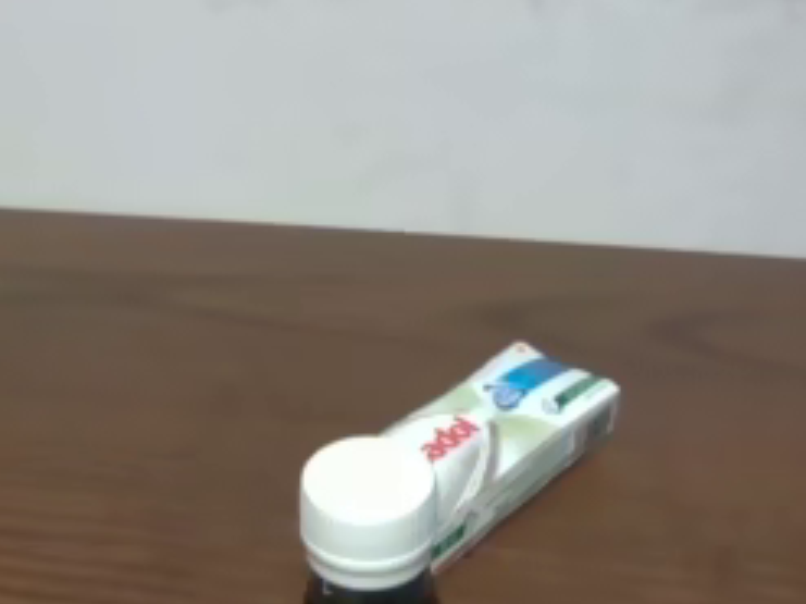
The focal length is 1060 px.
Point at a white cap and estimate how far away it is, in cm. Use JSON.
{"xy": [363, 478], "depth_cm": 23.1}
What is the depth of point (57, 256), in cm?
59.1
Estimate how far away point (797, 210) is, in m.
0.586
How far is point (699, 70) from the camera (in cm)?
55.5
